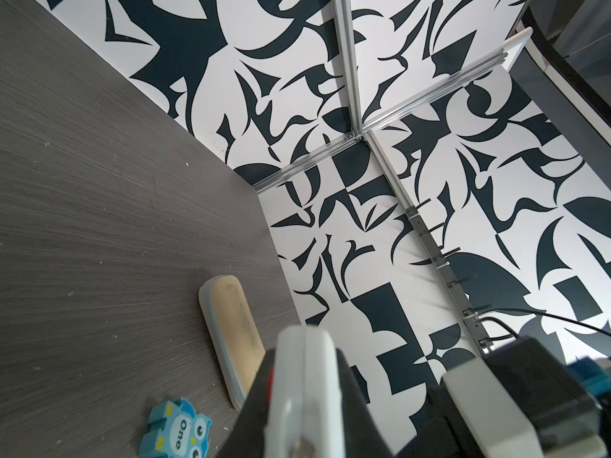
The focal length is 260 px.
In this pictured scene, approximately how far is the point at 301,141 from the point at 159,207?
572 mm

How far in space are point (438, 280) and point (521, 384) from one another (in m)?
0.723

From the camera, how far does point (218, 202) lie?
1.880 ft

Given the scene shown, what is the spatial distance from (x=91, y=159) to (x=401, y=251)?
2.514 ft

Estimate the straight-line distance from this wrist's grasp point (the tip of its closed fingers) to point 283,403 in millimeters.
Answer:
33

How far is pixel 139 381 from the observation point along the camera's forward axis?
25.0 centimetres

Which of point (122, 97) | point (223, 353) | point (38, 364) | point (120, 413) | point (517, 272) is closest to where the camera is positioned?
point (38, 364)

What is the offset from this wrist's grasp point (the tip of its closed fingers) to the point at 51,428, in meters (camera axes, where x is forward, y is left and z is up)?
(0.083, 0.173, -0.081)

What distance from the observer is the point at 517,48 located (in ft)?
2.755

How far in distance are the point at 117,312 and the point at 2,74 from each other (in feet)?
0.788

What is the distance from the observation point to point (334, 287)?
83.7cm

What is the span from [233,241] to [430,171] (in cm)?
65.3

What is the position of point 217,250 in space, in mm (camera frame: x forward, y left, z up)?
(484, 167, -37)

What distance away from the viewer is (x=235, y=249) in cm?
56.0

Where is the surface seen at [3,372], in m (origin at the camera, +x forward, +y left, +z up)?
(0.167, 0.196, -0.087)

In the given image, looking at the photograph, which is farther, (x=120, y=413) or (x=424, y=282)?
(x=424, y=282)

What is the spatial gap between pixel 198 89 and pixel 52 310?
0.480 meters

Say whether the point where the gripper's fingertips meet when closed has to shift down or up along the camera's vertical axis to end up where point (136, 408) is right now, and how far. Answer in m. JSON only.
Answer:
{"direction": "down", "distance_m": 0.105}

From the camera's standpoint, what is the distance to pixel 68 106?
29.3cm

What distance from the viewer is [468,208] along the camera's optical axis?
78.3 centimetres

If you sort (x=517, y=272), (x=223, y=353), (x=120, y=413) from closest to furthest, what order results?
(x=120, y=413), (x=223, y=353), (x=517, y=272)

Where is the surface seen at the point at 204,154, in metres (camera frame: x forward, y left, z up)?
(0.610, 0.245, 0.169)

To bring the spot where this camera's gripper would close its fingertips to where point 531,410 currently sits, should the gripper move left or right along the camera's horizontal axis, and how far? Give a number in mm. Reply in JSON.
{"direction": "right", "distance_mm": 91}

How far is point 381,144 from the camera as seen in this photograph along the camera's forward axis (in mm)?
893

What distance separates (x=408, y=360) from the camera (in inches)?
29.29

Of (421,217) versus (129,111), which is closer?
(129,111)

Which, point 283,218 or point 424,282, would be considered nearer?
point 424,282
